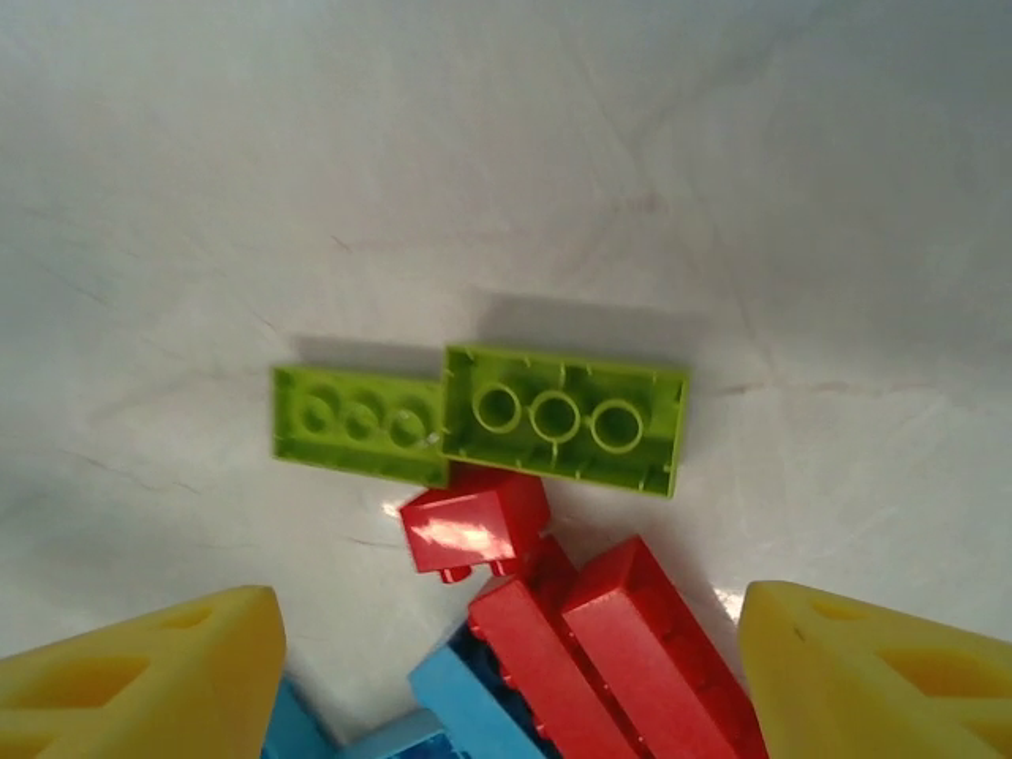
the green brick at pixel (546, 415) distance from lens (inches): 6.5
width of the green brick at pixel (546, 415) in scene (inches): 1.2
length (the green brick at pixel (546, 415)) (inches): 2.4
